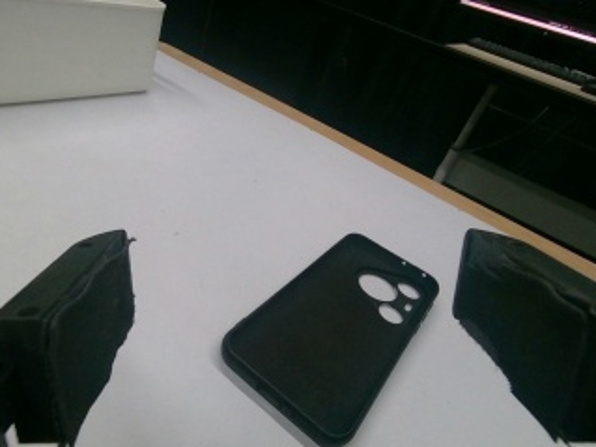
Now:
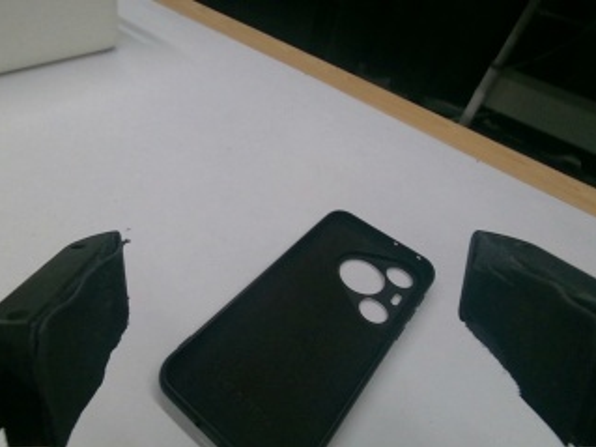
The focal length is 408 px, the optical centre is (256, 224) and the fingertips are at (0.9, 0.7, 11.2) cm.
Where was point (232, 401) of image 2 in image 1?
[286, 371]
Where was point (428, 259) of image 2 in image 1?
[432, 275]
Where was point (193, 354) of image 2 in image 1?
[247, 332]
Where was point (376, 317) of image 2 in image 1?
[393, 319]
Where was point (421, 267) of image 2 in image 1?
[426, 283]
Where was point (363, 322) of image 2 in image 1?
[383, 322]
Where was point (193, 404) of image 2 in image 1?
[256, 370]
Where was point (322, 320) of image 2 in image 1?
[350, 317]
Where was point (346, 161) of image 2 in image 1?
[353, 198]
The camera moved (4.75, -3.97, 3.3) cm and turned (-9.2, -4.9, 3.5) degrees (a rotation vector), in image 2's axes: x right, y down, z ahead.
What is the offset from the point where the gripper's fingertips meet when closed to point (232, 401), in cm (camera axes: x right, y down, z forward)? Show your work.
Same point in image 1: (286, 371)
Lens distortion: small
With the camera's turn undone = (286, 371) rotated by (9.2, 4.9, -3.5) degrees = (326, 299)
Disparity in y = 299 - 401 = -102 px
Pixels from centre = 299 - 224 = 75 px
Depth = (focal length × move down - pixels from centre × move ahead) / disparity = (408 × (-3.97) - 75 × 3.3) / (-102) = (-1619.76 - 247.5) / (-102) = -1867.26 / (-102) = 18.3 cm
Right of the camera = (x - centre x) × depth / focal length = (232 - 256) × 18.3 / 408 = -1.1 cm
Down from the camera = (y - centre y) × depth / focal length = (401 - 224) × 18.3 / 408 = 7.9 cm
Offset = (right, down, depth) - fingertips = (-1.1, 7.9, 18.3) - (0.9, 0.7, 11.2) = (-2.0, 7.2, 7.1) cm
Between the fingers? no
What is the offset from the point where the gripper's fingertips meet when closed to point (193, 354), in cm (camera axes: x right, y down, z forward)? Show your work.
Same point in image 1: (247, 332)
Lens distortion: small
With the camera's turn undone = (247, 332) rotated by (9.2, 4.9, -3.5) degrees = (286, 264)
Disparity in x = 286 - 193 = 93 px
Pixels from centre = 286 - 256 = 30 px
Depth = (focal length × move right - pixels from centre × move ahead) / disparity = (408 × 4.75 - 30 × 3.3) / 93 = (1938 - 99) / 93 = 1839 / 93 = 19.8 cm
Right of the camera = (x - centre x) × depth / focal length = (193 - 256) × 19.8 / 408 = -3.1 cm
Down from the camera = (y - centre y) × depth / focal length = (354 - 224) × 19.8 / 408 = 6.3 cm
Offset = (right, down, depth) - fingertips = (-3.1, 6.3, 19.8) - (0.9, 0.7, 11.2) = (-4.0, 5.6, 8.6) cm
Between the fingers? no
